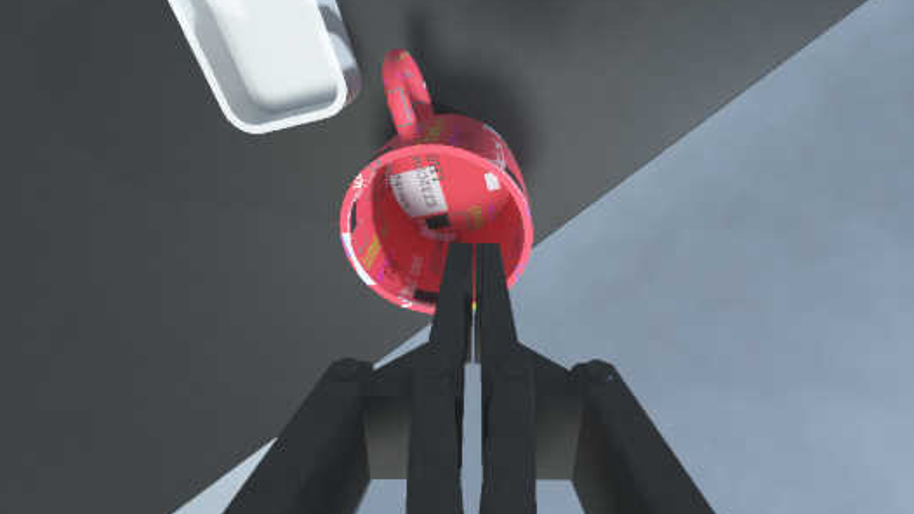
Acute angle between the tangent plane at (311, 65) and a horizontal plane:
0 degrees
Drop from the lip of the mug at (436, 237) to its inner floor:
7.2cm
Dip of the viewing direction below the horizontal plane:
58 degrees
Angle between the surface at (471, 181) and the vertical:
90 degrees
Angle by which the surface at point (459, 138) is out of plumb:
1 degree
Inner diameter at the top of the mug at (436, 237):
8.5cm
